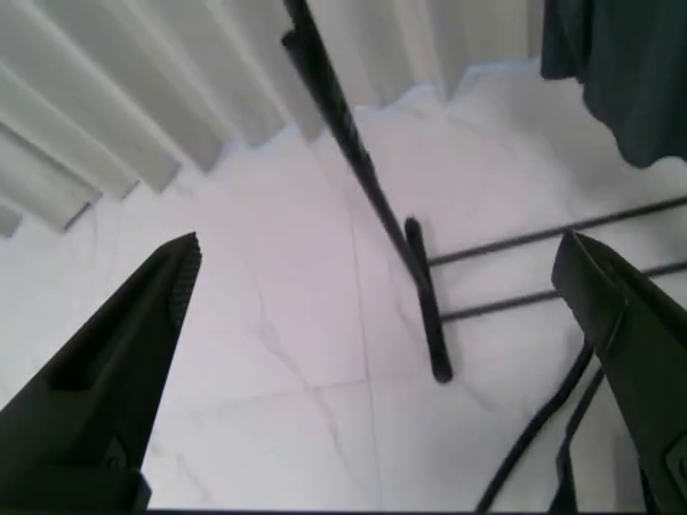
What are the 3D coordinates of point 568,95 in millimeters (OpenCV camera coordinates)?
(584, -421, 1206)

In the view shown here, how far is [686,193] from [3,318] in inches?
77.44

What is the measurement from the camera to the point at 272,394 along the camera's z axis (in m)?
1.118

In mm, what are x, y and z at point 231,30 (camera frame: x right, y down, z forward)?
(-267, -540, 1105)

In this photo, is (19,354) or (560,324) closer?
(560,324)

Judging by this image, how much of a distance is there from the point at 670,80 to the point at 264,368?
3.180ft

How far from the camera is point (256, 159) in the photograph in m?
1.467

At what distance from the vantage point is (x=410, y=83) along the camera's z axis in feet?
4.440

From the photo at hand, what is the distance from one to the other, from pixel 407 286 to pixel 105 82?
3.000 feet

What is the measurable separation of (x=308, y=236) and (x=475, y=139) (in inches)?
20.38

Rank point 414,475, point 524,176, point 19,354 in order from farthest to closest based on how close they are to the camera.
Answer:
point 19,354 → point 524,176 → point 414,475

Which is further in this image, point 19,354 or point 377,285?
point 19,354

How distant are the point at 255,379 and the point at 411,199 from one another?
60.7 cm

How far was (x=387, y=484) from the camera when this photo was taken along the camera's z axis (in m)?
0.957

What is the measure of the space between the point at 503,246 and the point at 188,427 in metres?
0.880

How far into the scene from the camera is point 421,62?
1.285 metres

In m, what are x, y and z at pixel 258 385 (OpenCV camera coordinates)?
(-0.208, 0.314, 1.139)

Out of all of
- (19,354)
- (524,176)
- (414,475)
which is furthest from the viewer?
(19,354)

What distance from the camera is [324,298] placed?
46.63 inches

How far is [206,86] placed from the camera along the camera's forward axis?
4.126 feet

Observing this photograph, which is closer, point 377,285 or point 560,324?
point 560,324

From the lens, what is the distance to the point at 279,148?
4.775ft

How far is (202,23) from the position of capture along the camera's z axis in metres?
1.114
